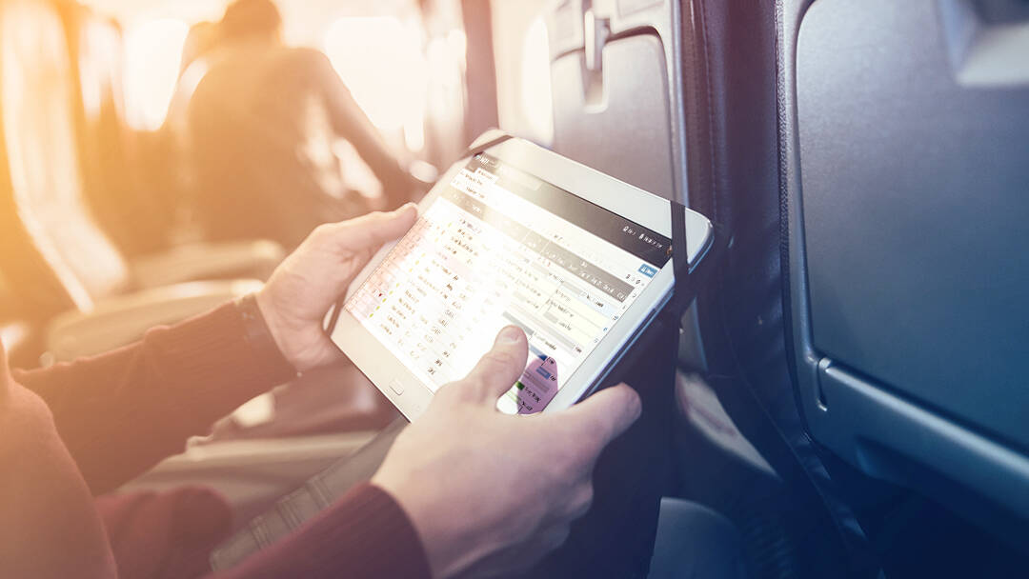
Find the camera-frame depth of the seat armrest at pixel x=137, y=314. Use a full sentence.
The seat armrest at pixel x=137, y=314 sits 90.9 cm from the camera.

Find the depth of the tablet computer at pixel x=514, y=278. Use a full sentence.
The tablet computer at pixel x=514, y=278 sits 49.4 cm from the camera.

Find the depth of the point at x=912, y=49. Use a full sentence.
The point at x=912, y=49 sits 36.1 cm from the camera.

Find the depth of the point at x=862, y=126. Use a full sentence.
The point at x=862, y=126 sits 39.1 cm from the camera.

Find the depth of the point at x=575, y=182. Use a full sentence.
The point at x=575, y=182 sits 49.8 cm from the camera.

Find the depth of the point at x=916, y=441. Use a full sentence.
The point at x=916, y=441 sits 40.6 cm from the camera.

